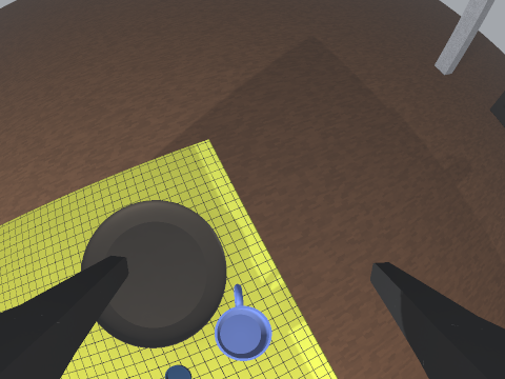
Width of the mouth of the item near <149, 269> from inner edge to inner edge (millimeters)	249
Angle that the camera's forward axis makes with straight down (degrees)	29
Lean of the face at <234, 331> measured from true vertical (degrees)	90
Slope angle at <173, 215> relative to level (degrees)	24
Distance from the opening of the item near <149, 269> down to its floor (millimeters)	20
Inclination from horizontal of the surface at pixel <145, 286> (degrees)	0
